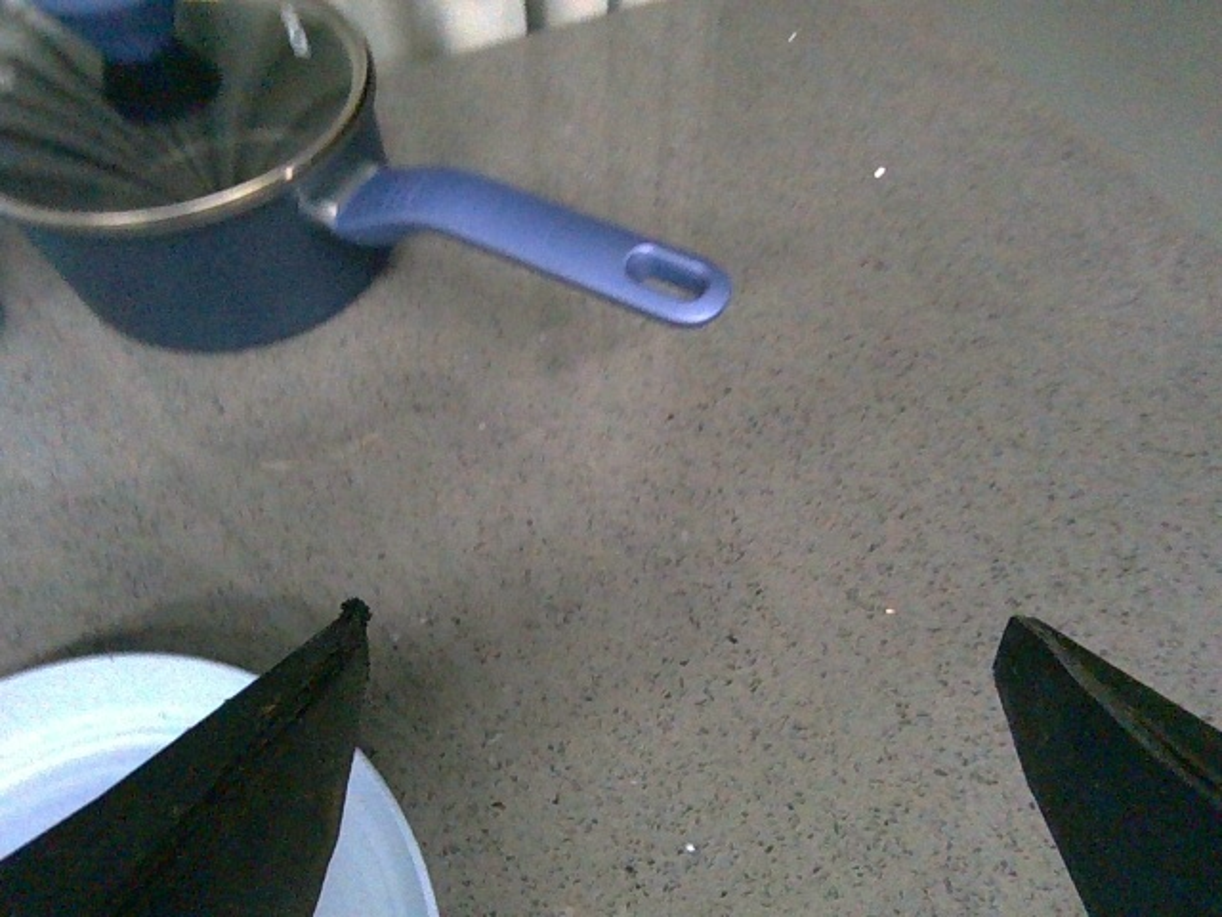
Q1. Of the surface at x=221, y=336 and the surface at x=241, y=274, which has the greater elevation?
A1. The surface at x=241, y=274

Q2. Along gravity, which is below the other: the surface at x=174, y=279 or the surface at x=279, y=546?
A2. The surface at x=279, y=546

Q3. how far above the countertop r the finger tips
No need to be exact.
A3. 18 centimetres

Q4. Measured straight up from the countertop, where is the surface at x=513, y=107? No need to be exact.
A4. 0 centimetres

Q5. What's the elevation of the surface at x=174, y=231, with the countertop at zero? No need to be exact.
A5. 8 centimetres

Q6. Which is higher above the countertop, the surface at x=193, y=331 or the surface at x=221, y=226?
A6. The surface at x=221, y=226

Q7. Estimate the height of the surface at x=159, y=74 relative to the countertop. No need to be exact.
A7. 9 centimetres

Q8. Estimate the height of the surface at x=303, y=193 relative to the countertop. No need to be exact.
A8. 7 centimetres

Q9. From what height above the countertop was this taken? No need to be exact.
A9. 28 centimetres

